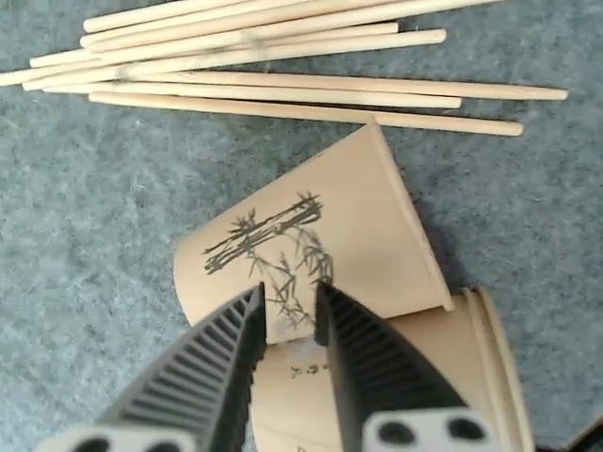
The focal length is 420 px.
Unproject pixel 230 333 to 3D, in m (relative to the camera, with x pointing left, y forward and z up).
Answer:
(0.017, 0.105, -0.026)

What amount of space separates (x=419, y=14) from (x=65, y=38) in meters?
0.163

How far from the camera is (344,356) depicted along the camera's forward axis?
3.81 inches

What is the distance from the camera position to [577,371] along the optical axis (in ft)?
0.618

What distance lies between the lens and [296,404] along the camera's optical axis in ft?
0.531

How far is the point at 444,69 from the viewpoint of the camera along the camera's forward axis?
0.596 feet

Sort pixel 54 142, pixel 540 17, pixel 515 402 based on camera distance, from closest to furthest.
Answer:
1. pixel 515 402
2. pixel 540 17
3. pixel 54 142

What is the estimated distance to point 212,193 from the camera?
20.2 cm

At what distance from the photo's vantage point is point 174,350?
0.099 m

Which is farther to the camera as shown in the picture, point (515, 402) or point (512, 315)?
point (512, 315)

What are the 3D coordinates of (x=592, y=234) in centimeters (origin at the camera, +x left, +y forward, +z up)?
(-12.4, 18.1, -0.3)

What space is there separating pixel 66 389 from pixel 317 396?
147mm

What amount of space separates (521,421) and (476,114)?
4.68 inches

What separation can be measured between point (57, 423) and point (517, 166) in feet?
0.862

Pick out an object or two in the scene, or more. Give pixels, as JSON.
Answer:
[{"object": "bamboo-printed cup", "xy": [312, 207]}]

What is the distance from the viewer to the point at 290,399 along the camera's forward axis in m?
0.163

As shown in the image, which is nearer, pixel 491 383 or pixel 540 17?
pixel 491 383

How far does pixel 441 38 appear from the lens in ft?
0.581
